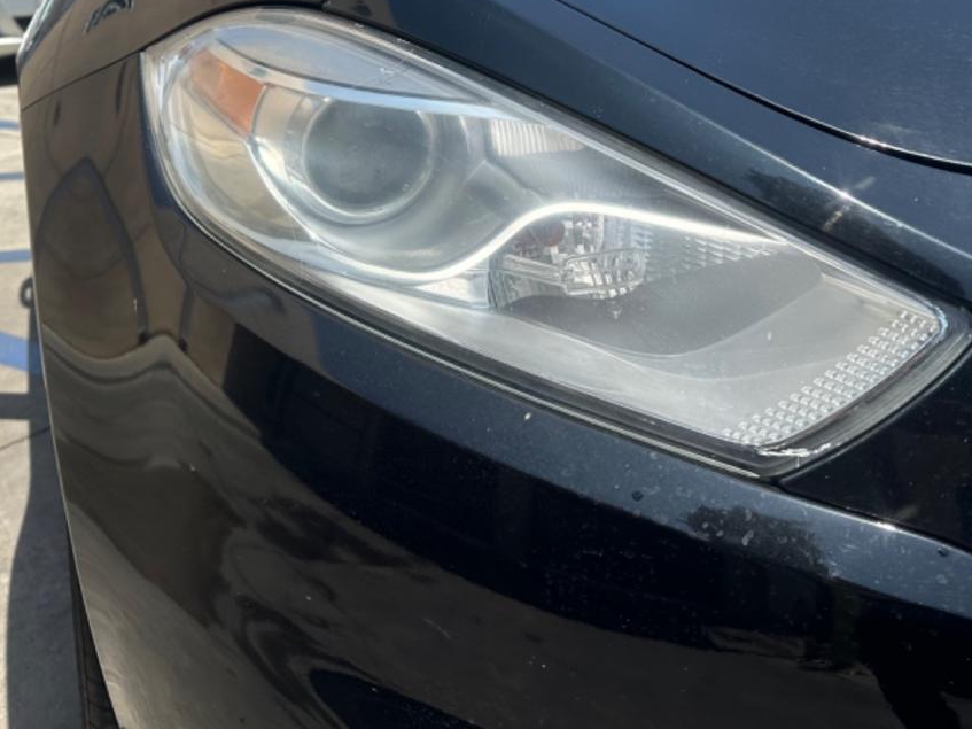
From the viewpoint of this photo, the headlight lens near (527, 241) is 1.3 metres away.
